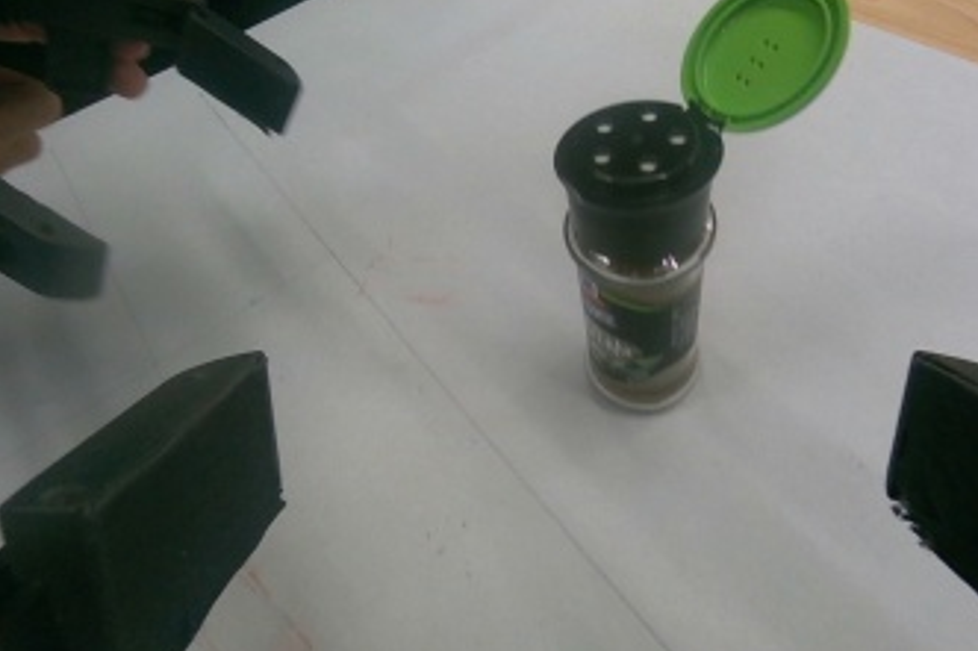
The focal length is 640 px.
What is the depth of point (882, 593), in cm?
18.6
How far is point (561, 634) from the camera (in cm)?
19.4
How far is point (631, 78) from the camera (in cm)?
34.5
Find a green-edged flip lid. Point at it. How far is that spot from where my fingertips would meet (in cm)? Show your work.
Where the fingertips would meet: pixel (574, 375), depth ≈ 11.2 cm
Green-edged flip lid: pixel (764, 51), depth ≈ 15.8 cm
Forward = object depth - fingertip depth = 15.8 - 11.2 = 4.6 cm
Right of the fingertips ≈ 5.1 cm
Down from the fingertips ≈ -7.8 cm
Distance = sqrt(forward^2 + right^2 + down^2) = sqrt(4.6^2 + 5.1^2 + (-7.8)^2) = 10.4 cm
